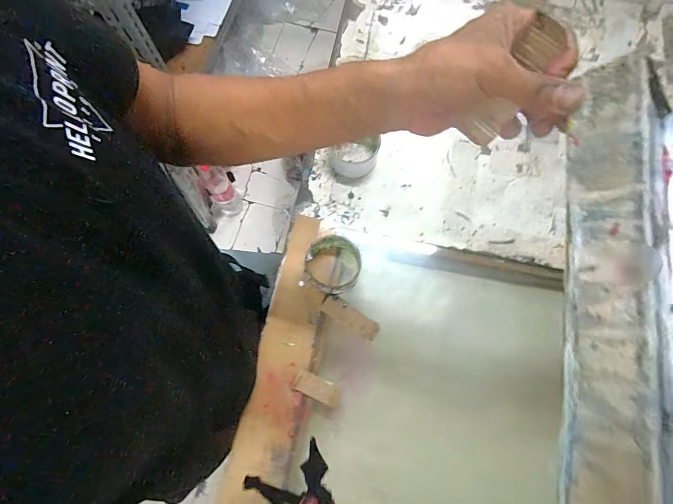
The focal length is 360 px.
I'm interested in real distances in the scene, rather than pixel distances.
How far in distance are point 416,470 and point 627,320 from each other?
473mm

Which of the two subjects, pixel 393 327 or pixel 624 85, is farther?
pixel 393 327

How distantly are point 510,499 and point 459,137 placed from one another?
0.57m

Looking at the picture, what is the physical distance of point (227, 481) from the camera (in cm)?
47.8

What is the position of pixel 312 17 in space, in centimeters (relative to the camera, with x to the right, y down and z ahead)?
(-10.7, -104.7, 165.6)

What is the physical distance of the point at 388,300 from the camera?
1.945ft

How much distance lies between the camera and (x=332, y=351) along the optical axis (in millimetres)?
541

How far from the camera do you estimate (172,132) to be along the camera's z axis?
0.35 metres

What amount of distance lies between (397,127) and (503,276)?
1.319 feet

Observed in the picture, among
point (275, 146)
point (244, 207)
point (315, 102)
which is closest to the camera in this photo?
point (315, 102)

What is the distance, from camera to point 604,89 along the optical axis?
0.21 m

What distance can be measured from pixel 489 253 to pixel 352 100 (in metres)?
0.40

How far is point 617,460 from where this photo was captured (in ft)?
0.50

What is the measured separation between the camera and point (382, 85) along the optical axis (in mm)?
263

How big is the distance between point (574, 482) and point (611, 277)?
0.321 feet

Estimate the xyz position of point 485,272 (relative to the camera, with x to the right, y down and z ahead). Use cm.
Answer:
(24.2, 3.4, 59.2)

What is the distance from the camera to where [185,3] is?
116.3 cm

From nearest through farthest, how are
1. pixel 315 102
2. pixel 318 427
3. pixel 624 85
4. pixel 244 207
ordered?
pixel 624 85, pixel 315 102, pixel 318 427, pixel 244 207

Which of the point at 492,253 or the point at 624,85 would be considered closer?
the point at 624,85

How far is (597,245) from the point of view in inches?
7.45

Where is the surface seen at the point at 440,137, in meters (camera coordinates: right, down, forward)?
(0.178, -0.194, 0.626)

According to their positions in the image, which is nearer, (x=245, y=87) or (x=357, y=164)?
(x=245, y=87)

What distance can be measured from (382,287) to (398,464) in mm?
268
